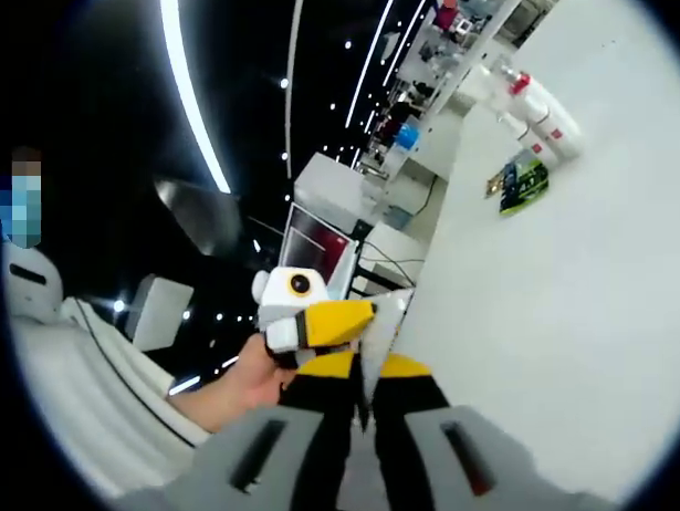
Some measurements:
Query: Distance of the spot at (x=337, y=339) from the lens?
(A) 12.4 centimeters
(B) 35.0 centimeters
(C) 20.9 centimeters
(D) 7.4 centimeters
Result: (A) 12.4 centimeters
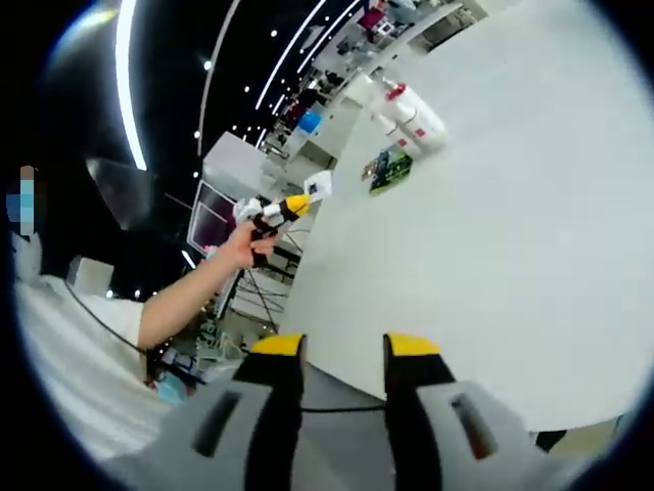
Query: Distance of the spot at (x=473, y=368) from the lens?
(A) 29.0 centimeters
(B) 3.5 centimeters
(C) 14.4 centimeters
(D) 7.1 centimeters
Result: (C) 14.4 centimeters
